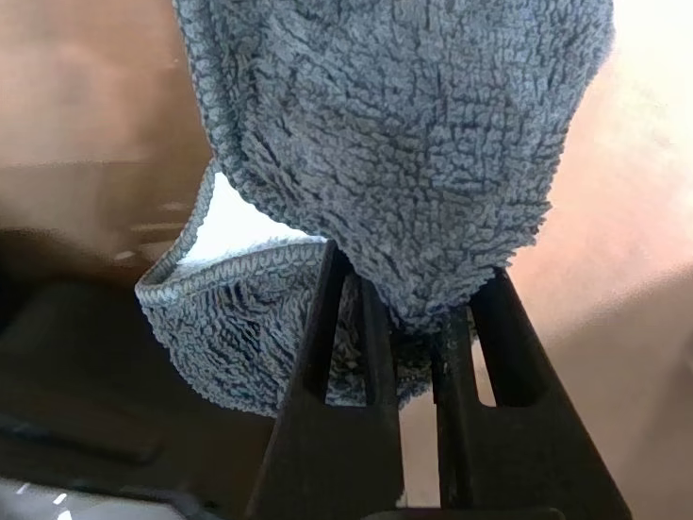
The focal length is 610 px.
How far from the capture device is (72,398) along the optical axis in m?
0.36

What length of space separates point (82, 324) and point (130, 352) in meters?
0.04

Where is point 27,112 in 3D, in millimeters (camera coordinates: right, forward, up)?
(-234, 439, 108)

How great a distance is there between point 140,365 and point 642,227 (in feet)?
1.44

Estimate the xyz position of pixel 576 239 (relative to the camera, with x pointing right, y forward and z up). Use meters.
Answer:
(0.205, 0.541, 0.019)

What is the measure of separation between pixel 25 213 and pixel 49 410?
0.718ft

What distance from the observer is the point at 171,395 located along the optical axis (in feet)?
1.49

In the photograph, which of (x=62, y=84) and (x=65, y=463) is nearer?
(x=65, y=463)

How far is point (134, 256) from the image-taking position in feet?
1.75

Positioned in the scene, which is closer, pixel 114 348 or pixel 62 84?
pixel 62 84

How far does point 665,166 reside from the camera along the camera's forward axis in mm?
491

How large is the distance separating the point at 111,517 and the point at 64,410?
0.215 ft

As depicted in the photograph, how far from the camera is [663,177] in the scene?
49.8cm

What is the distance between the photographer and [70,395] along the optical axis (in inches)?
14.29

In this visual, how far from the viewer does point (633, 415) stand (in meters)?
0.73

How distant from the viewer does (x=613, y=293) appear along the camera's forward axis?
0.59m

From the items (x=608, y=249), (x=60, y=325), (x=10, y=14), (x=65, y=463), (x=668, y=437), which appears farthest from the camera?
(x=668, y=437)

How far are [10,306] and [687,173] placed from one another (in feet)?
1.93

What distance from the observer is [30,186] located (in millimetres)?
482

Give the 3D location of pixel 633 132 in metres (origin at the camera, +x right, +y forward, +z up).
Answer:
(0.224, 0.468, 0.100)

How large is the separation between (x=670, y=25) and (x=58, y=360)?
1.615 feet

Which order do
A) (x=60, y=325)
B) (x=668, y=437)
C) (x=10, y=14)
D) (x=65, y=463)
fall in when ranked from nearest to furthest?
(x=65, y=463)
(x=10, y=14)
(x=60, y=325)
(x=668, y=437)
